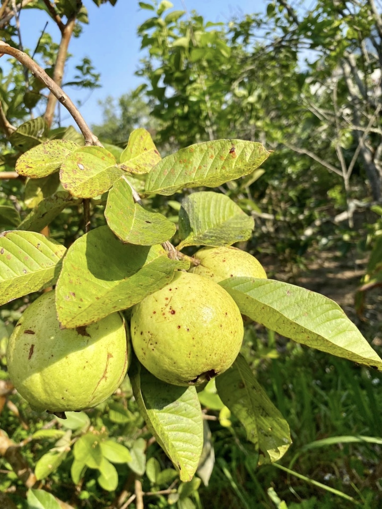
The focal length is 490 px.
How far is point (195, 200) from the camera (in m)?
0.38
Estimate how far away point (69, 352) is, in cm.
28.3
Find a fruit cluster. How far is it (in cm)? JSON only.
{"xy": [157, 338], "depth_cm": 28.6}
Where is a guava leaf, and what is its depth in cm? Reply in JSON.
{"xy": [109, 277], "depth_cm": 27.7}
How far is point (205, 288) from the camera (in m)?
0.30
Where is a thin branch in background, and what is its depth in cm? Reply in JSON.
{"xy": [59, 68], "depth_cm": 48.5}
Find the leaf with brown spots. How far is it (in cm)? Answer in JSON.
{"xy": [205, 165], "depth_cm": 31.6}
